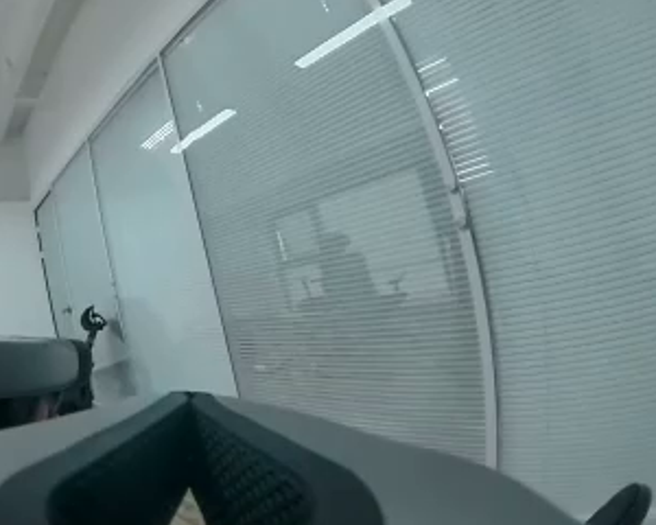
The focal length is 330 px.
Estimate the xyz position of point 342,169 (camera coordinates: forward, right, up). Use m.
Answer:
(1.246, 0.062, 0.343)

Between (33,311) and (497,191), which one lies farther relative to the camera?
(33,311)

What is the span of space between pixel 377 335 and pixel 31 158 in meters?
4.45

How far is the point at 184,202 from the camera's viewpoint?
1.71 m

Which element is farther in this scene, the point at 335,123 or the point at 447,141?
the point at 335,123

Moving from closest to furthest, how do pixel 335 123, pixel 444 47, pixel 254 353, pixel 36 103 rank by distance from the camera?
pixel 444 47 → pixel 335 123 → pixel 254 353 → pixel 36 103

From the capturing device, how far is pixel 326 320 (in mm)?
1392

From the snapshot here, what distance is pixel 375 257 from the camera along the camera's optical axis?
1252 millimetres

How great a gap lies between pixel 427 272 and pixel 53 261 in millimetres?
3964

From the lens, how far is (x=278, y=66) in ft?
4.16

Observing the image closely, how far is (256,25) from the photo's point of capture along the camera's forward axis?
1.27 meters

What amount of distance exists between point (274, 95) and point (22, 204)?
159.45 inches

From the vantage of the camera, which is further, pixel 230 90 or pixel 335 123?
pixel 230 90

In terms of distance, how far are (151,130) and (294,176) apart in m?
1.11

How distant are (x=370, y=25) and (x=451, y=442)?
1503 millimetres

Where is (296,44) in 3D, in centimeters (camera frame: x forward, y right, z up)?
(121.3, -7.5, 88.4)

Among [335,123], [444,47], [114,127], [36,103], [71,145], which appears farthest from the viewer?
[36,103]

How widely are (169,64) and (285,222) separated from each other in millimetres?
1208

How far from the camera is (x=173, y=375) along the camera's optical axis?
6.772 ft

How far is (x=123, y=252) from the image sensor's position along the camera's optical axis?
212.4cm

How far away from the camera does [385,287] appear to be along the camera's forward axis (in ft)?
4.10

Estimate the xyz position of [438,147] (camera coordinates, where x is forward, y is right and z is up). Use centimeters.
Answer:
(106.2, 36.3, 35.0)

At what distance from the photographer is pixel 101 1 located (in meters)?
1.72
